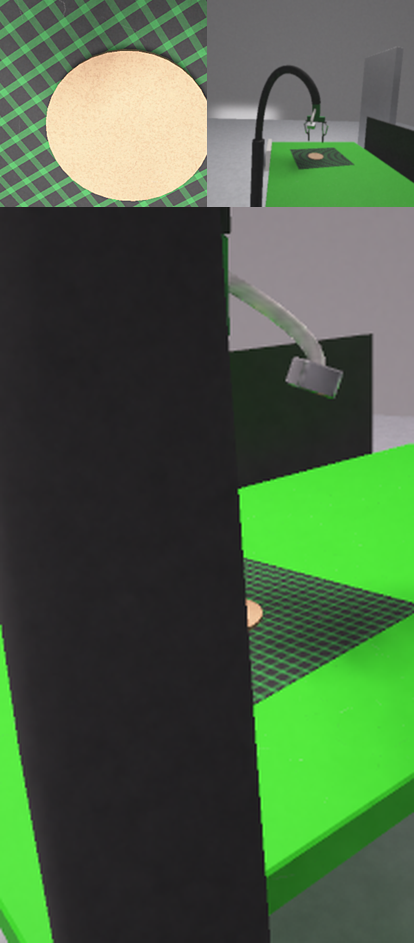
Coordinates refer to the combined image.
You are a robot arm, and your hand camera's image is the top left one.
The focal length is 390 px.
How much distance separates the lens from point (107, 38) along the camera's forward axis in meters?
0.205

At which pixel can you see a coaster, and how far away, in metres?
(129, 125), 0.218 metres

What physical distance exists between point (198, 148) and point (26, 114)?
100mm

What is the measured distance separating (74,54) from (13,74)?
0.117 ft

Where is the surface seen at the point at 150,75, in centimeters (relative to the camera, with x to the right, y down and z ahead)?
(2.5, -1.5, 20.6)

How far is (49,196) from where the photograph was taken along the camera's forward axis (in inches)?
9.72

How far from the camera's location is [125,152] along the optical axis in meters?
0.225

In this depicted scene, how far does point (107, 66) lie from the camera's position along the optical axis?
207mm

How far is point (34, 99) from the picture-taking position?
0.732ft

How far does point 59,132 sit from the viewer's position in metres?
0.225

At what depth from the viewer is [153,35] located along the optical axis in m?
0.202

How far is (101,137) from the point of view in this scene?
22.3cm

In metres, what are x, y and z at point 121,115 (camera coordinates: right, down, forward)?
(0.010, 0.006, 0.216)
